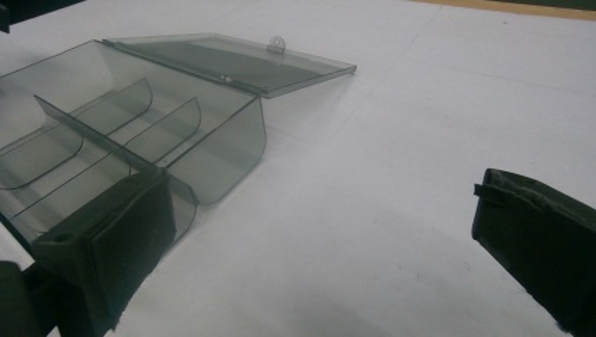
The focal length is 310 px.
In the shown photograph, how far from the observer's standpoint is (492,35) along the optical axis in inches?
12.07

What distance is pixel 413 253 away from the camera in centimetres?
14.6

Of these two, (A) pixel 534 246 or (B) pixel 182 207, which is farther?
(B) pixel 182 207

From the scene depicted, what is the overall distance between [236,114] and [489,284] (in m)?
0.144

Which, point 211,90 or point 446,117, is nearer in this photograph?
point 211,90

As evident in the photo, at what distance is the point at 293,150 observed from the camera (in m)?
0.203

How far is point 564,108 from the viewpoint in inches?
8.62

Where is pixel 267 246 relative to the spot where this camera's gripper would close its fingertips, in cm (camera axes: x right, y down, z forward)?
(-2.4, 3.3, 4.1)

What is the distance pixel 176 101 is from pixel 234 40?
0.138m

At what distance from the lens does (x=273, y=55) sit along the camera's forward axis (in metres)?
0.300

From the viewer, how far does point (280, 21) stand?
0.365 metres

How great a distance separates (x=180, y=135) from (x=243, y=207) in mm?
86

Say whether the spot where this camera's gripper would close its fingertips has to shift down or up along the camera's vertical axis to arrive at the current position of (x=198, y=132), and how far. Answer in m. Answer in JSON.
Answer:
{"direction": "up", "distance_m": 0.032}

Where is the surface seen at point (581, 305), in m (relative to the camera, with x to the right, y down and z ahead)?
(0.057, 0.028, 0.061)

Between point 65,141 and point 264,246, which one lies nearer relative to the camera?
point 264,246

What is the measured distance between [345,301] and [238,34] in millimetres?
312

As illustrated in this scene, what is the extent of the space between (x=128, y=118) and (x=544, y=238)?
0.865ft

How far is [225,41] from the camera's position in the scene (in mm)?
334

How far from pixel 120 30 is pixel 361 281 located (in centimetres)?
41.3

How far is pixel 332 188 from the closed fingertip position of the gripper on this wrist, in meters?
0.066

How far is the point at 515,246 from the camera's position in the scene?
70 mm

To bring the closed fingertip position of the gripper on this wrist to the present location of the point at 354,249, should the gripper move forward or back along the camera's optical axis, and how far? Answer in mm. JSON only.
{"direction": "forward", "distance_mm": 38}

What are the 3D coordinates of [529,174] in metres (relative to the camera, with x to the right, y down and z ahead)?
(0.135, 0.004, 0.177)

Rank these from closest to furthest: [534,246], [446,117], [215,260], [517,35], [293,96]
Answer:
[534,246], [215,260], [446,117], [293,96], [517,35]

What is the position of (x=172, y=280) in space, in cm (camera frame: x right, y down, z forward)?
(-5.9, 5.3, 14.4)

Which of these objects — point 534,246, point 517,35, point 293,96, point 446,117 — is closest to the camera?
point 534,246

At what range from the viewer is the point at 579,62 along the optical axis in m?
0.262
